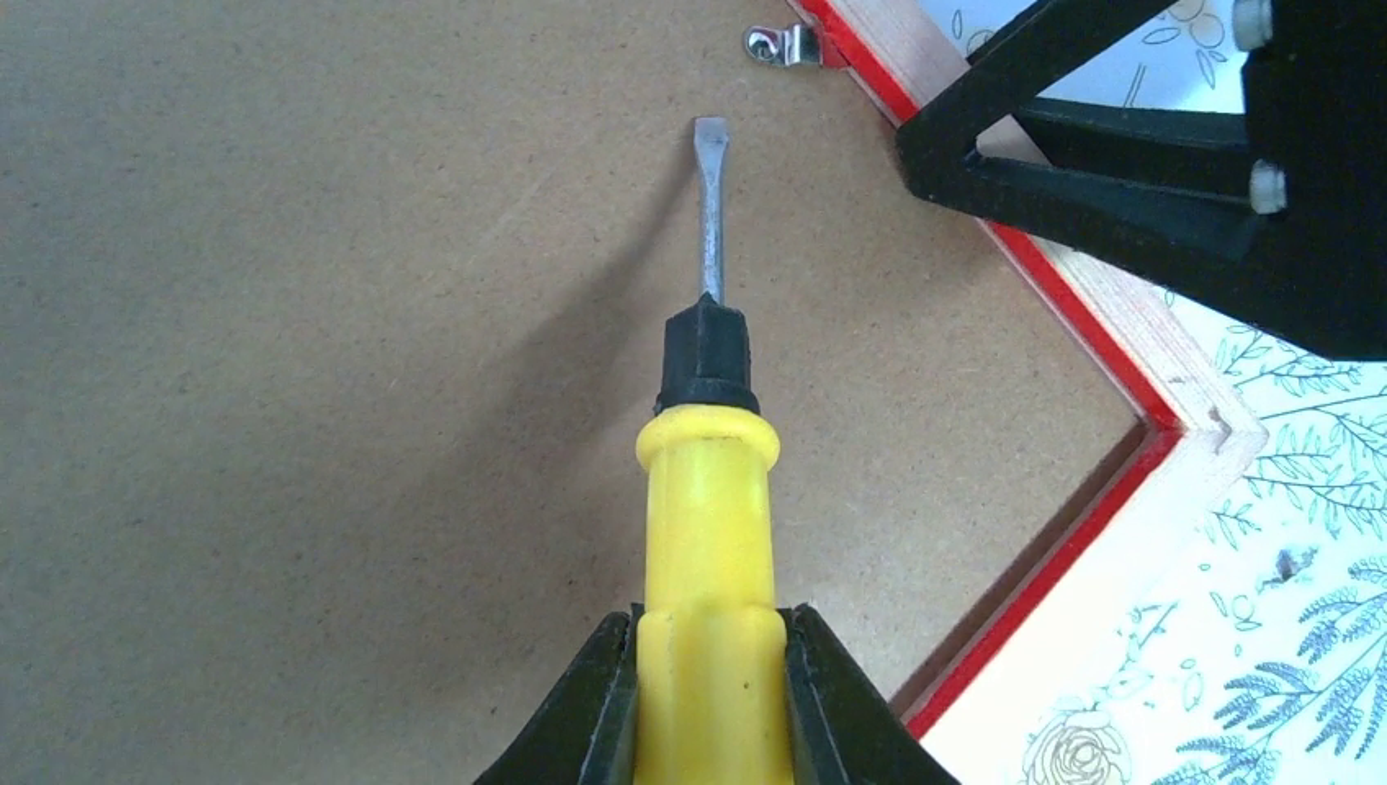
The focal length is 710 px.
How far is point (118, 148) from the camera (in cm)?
11.6
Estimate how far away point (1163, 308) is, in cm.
14.5
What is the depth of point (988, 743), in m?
0.152
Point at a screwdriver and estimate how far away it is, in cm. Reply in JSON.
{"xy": [710, 628], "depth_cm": 7.8}
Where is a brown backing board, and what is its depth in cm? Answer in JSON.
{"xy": [349, 216], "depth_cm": 12.2}
